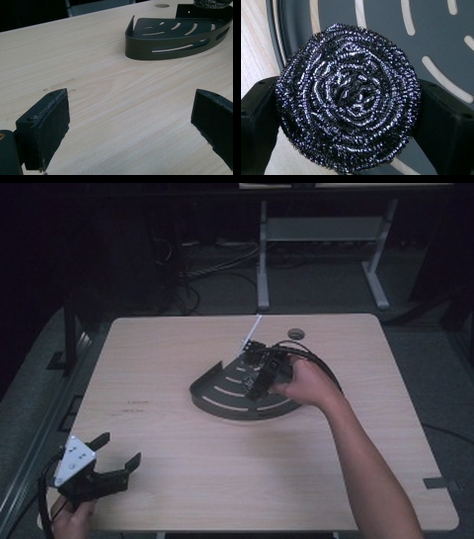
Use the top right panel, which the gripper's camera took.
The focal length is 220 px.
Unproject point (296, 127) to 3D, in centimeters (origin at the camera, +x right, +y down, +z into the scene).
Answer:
(-2.3, 1.5, 7.9)

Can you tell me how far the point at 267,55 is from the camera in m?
0.18

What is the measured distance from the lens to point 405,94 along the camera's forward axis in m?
0.08

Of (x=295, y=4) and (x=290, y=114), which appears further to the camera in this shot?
(x=295, y=4)

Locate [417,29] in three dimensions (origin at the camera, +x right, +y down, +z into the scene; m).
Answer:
(0.051, -0.051, 0.196)

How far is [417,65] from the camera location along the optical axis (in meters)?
0.20

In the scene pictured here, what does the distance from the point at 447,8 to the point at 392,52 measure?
5.71 inches

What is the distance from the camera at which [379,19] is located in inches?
7.52

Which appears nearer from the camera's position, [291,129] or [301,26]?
[291,129]

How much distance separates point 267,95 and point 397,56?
0.05m

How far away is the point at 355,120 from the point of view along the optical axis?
0.08m

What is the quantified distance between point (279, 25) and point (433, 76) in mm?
141

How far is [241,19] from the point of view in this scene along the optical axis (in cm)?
17.6

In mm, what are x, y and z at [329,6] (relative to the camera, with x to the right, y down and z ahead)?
(-25, -72, 185)

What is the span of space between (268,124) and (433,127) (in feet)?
0.20

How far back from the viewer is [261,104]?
0.234 ft

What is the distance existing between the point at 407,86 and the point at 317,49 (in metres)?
0.04

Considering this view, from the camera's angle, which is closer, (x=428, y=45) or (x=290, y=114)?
(x=290, y=114)

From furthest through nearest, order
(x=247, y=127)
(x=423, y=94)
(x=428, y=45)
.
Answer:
(x=428, y=45) > (x=423, y=94) > (x=247, y=127)

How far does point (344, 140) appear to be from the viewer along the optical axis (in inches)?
3.15

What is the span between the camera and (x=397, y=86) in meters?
0.08

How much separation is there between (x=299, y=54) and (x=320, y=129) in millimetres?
29

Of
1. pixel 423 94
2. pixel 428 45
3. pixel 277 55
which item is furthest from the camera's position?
pixel 428 45
